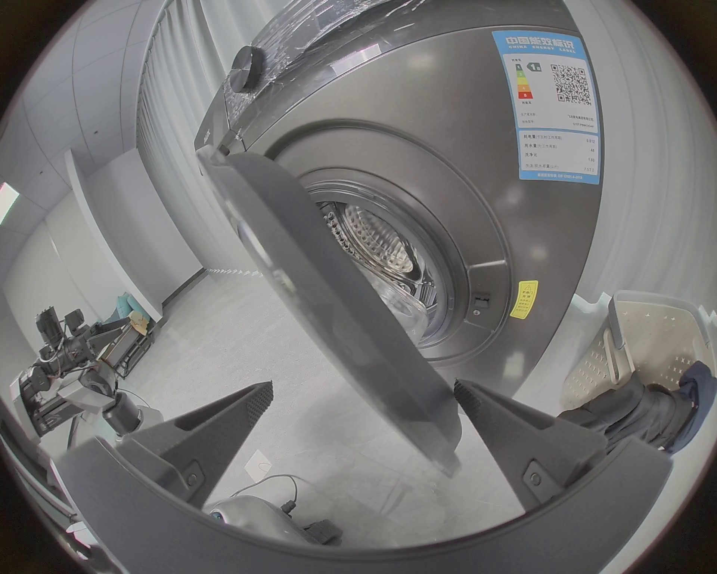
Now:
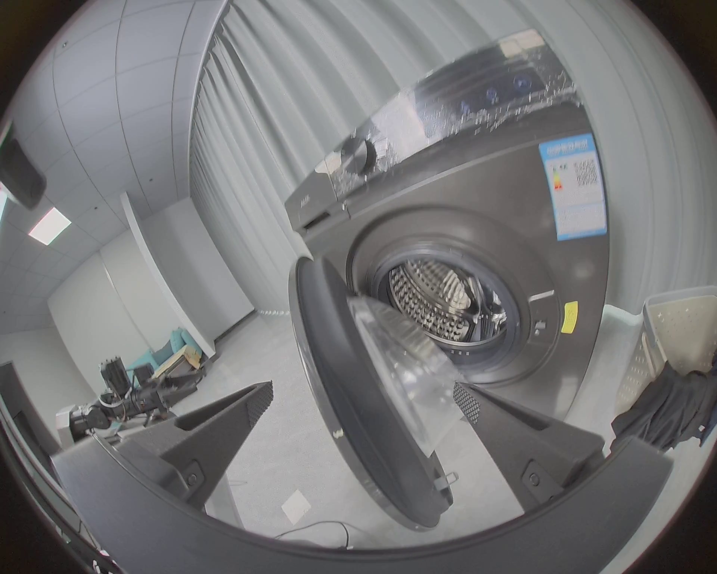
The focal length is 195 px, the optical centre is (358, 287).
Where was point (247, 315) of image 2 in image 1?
[195, 274]
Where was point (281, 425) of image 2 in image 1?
[223, 391]
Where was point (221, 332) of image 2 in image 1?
[168, 294]
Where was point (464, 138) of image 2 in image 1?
[372, 21]
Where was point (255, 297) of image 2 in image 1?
[202, 254]
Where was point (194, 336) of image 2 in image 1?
[139, 300]
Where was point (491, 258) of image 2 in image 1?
[415, 202]
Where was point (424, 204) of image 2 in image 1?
[321, 121]
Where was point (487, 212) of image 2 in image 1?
[407, 127]
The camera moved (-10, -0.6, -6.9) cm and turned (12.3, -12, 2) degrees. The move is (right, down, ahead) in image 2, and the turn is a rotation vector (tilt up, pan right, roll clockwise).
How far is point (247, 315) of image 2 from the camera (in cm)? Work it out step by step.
Same point in image 1: (195, 274)
Lens distortion: too large to triangulate
Estimated depth: about 357.4 cm
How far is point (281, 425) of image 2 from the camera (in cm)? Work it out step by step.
Same point in image 1: (223, 391)
Lens distortion: too large to triangulate
Estimated depth: about 88.1 cm
